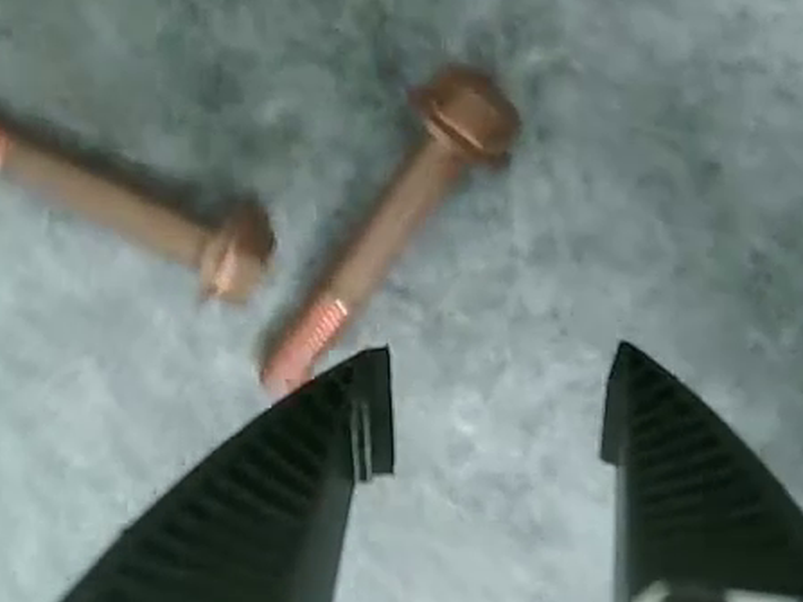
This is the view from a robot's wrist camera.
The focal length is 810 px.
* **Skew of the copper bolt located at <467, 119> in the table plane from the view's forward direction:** 36°
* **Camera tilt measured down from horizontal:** 62°
